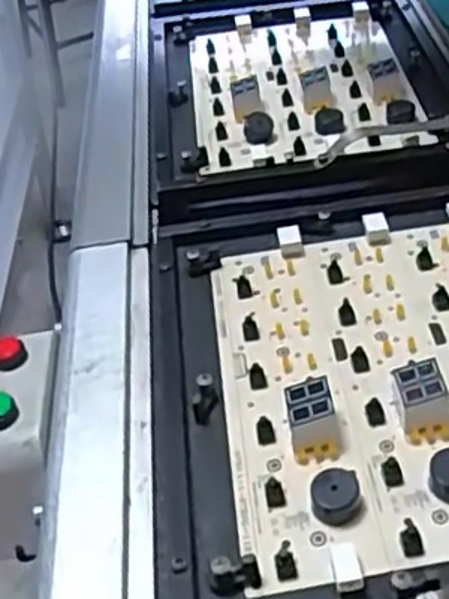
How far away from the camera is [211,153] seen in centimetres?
58.4

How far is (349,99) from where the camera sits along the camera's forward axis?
62.1 cm

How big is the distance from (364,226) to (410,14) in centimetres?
31.4

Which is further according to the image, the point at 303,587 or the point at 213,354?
the point at 213,354

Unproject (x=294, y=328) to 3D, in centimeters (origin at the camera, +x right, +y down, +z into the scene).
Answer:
(3.8, 1.5, 45.8)

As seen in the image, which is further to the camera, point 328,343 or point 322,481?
point 328,343

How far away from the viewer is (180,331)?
1.524 feet

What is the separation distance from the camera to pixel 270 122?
597 millimetres

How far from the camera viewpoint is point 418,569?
0.349 m

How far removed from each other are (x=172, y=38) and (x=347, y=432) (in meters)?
0.447

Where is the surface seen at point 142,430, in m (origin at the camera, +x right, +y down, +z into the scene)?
(-0.038, 0.061, 0.417)

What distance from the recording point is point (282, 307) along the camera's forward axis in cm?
47.3

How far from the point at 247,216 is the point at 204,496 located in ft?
0.654

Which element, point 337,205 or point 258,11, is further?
point 258,11

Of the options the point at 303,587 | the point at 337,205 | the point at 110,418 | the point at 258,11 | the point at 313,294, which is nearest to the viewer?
the point at 303,587

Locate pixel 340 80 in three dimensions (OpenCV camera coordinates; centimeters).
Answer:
(9.0, -17.1, 64.3)

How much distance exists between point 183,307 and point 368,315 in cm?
10.3

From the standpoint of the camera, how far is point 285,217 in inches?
20.31

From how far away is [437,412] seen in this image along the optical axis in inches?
15.74

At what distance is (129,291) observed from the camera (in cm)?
48.6

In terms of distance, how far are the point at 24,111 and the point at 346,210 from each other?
1.130 meters

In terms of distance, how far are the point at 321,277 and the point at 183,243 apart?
89 millimetres

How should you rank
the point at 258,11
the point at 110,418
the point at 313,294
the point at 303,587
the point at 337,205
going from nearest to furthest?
1. the point at 303,587
2. the point at 110,418
3. the point at 313,294
4. the point at 337,205
5. the point at 258,11
